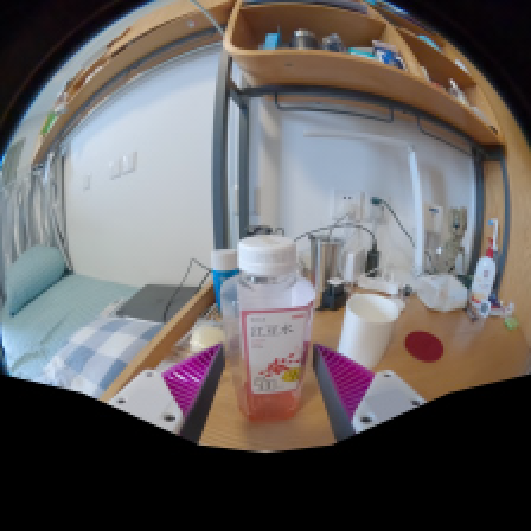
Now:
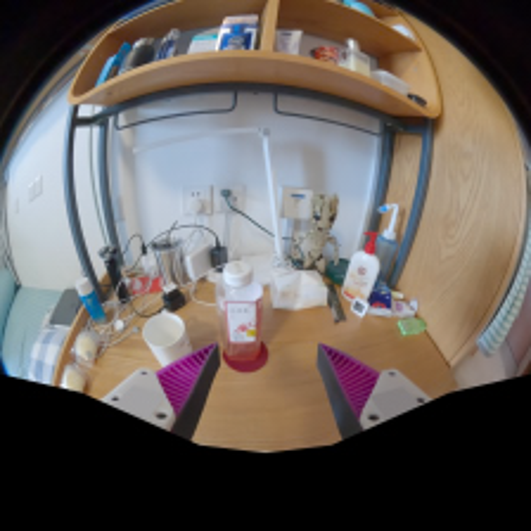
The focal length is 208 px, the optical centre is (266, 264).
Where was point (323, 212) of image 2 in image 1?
[460, 221]
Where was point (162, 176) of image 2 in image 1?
[312, 174]
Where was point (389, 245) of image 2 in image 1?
[495, 254]
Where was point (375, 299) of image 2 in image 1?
[491, 301]
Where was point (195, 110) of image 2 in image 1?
[343, 118]
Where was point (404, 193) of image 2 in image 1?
[496, 210]
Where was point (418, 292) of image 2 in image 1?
[512, 294]
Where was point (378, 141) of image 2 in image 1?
[472, 167]
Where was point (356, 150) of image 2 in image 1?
[462, 175]
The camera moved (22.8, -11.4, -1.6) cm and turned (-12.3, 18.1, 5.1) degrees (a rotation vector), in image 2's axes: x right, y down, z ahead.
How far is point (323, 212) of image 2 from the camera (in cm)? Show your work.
In image 1: (460, 221)
Lens distortion: too large to triangulate
Estimated depth ≈ 44.3 cm
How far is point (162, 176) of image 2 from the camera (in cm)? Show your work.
In image 1: (312, 174)
Lens distortion: too large to triangulate
Estimated depth ≈ 48.3 cm
